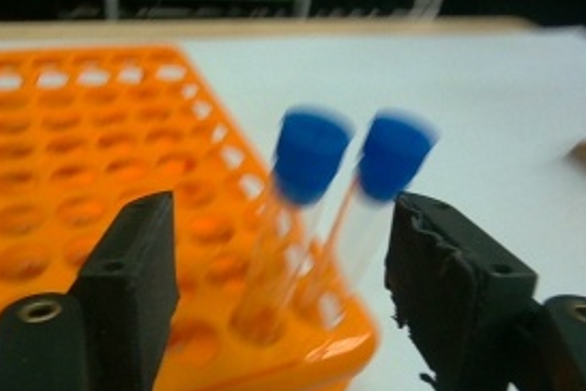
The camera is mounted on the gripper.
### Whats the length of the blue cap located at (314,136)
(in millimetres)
22mm

